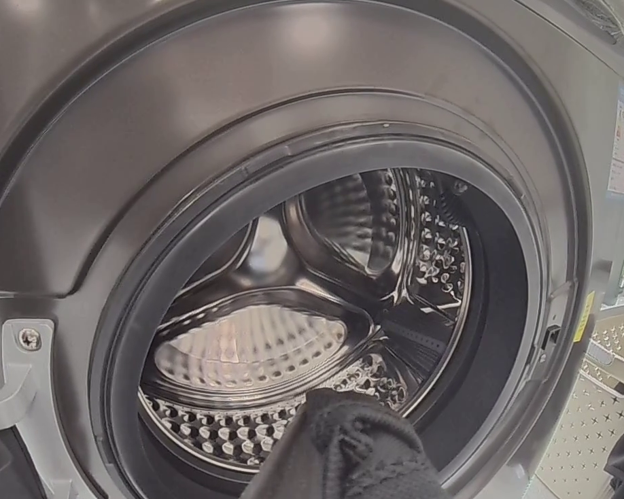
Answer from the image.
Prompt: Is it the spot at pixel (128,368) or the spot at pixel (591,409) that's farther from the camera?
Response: The spot at pixel (591,409).

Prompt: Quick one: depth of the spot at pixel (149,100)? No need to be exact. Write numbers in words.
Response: One hundred twenty-two millimetres.

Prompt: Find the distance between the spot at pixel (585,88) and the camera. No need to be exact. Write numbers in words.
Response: Two hundred seven millimetres.

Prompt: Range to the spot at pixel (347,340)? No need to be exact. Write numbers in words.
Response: Five hundred sixty-six millimetres.

